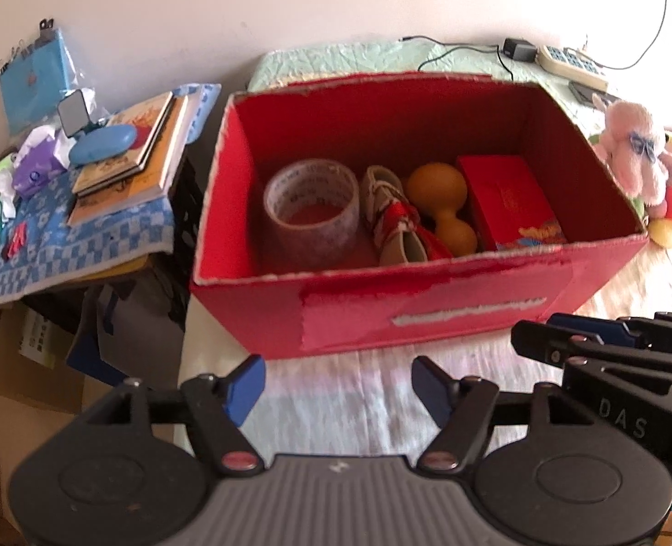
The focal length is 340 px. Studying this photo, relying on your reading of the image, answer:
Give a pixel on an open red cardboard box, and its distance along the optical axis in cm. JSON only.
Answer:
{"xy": [423, 295], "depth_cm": 19.0}

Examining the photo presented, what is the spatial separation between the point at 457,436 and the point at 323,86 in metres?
0.279

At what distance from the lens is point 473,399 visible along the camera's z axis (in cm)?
8.4

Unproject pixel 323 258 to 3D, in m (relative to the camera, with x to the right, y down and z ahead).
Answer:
(-0.011, -0.013, 0.300)

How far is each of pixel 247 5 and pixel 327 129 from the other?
45.9 cm

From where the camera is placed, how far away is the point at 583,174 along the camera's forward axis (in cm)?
22.3

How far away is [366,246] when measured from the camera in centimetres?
31.8

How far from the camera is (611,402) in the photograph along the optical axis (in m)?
0.071

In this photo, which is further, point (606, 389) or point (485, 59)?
point (485, 59)

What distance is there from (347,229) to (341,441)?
173 millimetres

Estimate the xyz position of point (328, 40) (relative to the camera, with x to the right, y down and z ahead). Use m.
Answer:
(-0.018, -0.474, 0.575)

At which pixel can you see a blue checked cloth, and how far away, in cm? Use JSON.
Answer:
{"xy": [71, 245], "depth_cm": 39.3}

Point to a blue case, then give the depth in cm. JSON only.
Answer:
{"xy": [103, 144], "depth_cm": 40.9}

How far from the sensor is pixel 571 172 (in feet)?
0.788

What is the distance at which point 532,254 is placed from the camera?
162 millimetres

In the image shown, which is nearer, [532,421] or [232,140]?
[532,421]

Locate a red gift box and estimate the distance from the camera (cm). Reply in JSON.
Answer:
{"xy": [510, 199], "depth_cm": 29.0}

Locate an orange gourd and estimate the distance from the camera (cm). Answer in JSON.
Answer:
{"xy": [441, 208], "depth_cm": 29.8}

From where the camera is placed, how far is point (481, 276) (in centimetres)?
17.3

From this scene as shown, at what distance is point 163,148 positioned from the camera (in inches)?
17.47

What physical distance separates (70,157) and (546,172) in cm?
67.5

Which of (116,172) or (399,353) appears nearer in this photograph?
(399,353)

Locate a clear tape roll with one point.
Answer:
(312, 208)
